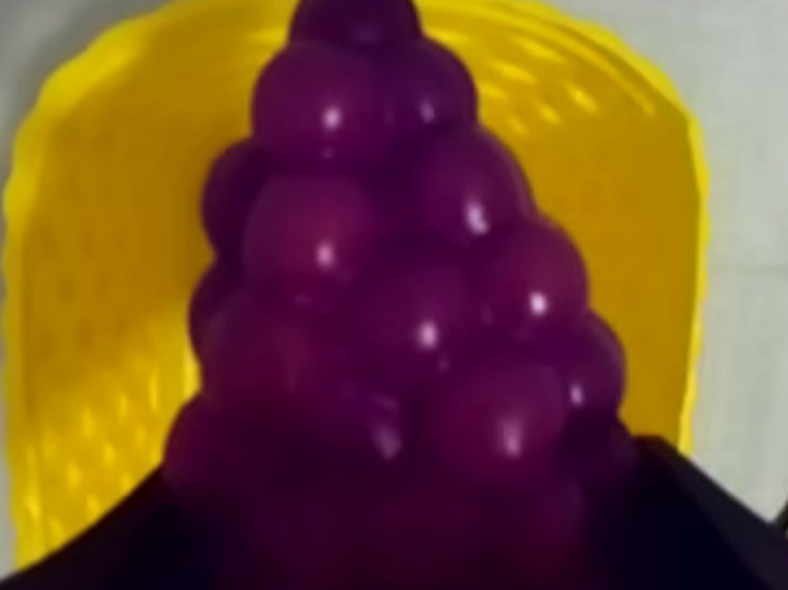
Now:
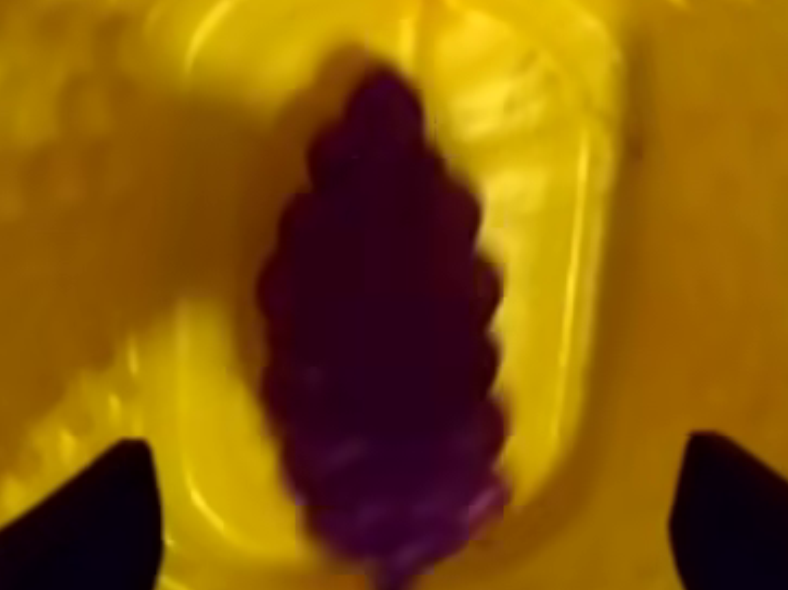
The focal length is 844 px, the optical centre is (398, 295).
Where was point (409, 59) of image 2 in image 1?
hidden
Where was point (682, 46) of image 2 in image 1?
[533, 164]
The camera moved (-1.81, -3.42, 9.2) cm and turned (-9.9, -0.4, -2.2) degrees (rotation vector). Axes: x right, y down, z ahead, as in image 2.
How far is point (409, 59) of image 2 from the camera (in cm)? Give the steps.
In image 1: hidden, so can't triangulate
Depth by eye: about 21.9 cm
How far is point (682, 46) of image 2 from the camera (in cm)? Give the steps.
In image 1: (533, 164)
Lens distortion: too large to triangulate
Depth by eye: about 20.0 cm
